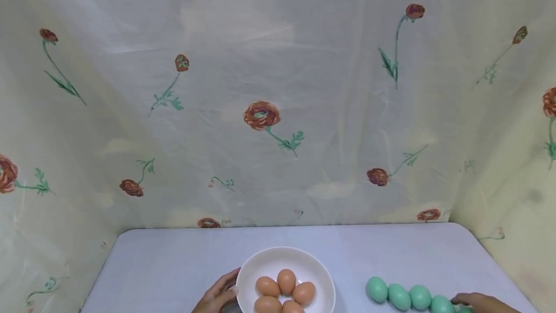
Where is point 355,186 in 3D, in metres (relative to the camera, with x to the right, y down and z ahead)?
(0.193, 0.084, 0.720)

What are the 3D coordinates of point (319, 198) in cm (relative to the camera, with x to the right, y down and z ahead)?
(10.7, 12.3, 74.2)

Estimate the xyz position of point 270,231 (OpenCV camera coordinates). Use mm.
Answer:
(-24, 241, 803)

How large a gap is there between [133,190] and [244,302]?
398 millimetres

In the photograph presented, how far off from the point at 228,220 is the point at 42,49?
59.8 cm

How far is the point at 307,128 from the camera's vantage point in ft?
1.951

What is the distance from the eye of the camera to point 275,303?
592mm

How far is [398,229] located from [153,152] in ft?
2.303

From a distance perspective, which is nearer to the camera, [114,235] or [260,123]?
[260,123]

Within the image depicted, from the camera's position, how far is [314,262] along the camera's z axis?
0.632 metres

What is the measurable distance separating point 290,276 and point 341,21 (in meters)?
0.579

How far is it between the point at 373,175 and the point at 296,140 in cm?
22.4

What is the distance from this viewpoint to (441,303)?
0.621 meters

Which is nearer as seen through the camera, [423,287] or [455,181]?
[423,287]

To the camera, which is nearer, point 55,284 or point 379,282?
point 55,284

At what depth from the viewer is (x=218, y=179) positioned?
67.0cm

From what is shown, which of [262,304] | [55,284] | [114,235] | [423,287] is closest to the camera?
[55,284]

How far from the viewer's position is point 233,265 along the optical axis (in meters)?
0.669

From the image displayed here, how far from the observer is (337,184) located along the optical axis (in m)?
0.711

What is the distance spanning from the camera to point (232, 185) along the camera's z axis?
690mm

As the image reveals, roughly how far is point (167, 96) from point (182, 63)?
0.073 m

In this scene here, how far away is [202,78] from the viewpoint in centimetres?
49.2

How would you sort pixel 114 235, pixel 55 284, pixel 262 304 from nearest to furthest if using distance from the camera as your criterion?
1. pixel 55 284
2. pixel 262 304
3. pixel 114 235
